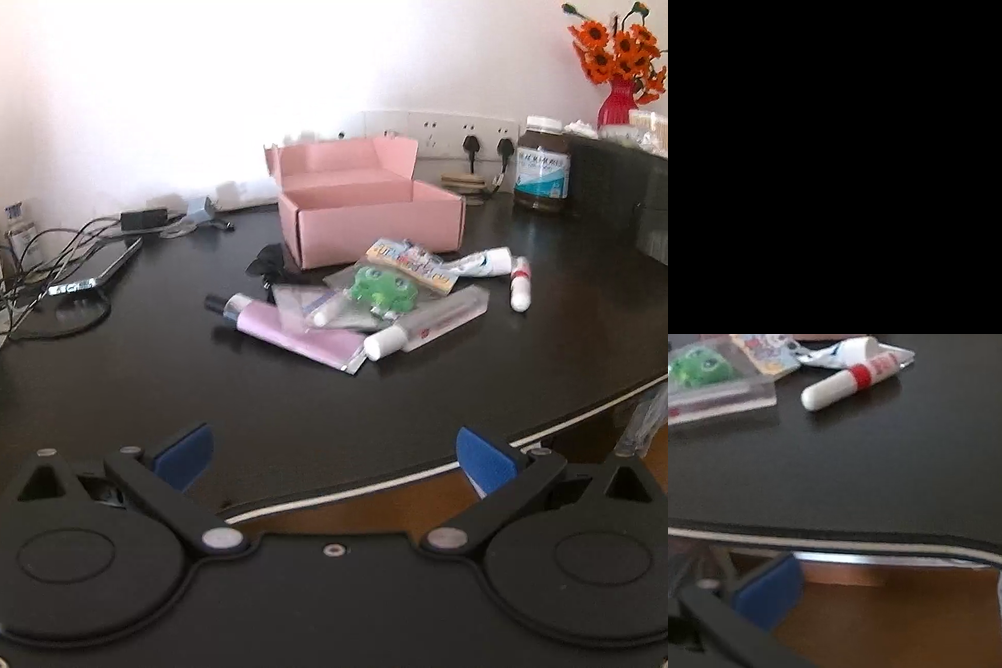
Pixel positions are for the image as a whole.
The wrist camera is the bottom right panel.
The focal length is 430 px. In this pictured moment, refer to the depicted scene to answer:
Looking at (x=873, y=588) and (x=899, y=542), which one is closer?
(x=899, y=542)

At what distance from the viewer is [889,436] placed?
24.8cm

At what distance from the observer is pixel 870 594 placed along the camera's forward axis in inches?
40.17

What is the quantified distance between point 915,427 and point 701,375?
0.547ft

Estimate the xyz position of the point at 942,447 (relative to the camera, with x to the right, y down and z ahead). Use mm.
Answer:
(60, -30, 234)

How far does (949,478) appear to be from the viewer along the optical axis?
0.698 ft

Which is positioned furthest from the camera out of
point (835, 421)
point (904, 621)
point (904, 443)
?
point (904, 621)

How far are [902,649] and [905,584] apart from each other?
18.0 cm

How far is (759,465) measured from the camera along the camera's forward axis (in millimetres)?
237

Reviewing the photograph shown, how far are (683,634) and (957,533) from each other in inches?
5.12

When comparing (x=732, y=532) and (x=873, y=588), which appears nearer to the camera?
(x=732, y=532)

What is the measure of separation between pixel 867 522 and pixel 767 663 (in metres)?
0.130

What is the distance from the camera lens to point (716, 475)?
0.766ft

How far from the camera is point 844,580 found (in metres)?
1.058

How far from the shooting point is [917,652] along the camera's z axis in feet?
2.908

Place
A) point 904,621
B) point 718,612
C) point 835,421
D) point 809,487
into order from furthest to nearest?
point 904,621, point 835,421, point 809,487, point 718,612

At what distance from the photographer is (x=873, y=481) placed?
0.714 ft

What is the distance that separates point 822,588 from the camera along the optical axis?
1.054m

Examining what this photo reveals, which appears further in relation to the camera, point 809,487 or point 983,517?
point 809,487

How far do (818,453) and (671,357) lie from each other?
0.176 metres

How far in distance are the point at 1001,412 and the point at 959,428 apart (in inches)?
1.40

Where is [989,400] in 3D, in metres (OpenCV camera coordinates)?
(0.103, -0.067, 0.273)

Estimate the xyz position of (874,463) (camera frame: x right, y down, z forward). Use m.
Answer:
(0.021, -0.020, 0.228)
